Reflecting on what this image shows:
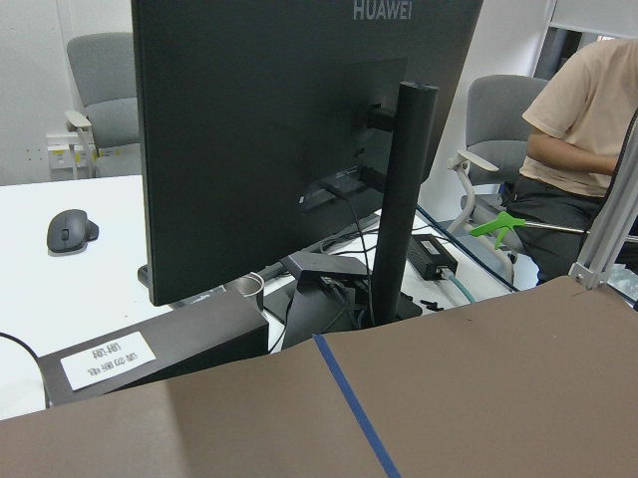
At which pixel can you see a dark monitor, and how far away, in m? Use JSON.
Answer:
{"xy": [300, 130], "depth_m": 0.456}

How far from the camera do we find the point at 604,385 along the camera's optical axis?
1.474 feet

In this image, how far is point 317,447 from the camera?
365 mm

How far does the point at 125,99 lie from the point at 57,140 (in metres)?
0.396

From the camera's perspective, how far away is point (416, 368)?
44.6 centimetres

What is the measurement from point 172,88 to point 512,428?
39.4 centimetres

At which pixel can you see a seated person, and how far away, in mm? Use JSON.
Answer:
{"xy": [578, 130], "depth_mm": 1462}

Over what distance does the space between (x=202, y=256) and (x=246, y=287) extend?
17.5cm

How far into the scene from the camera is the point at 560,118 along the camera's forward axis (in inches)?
57.09

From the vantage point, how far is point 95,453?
1.128 feet

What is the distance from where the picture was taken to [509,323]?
519mm

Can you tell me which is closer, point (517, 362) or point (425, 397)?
point (425, 397)

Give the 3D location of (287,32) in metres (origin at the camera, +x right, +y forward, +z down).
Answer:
(-0.028, 0.391, -0.174)

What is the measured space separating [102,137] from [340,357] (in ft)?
5.794

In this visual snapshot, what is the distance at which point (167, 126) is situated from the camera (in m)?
0.356

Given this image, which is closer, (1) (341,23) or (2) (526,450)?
(2) (526,450)

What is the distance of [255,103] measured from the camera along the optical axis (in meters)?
0.401

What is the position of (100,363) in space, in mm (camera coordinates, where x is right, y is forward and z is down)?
(-221, 463, 127)

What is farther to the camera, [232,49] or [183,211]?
[183,211]
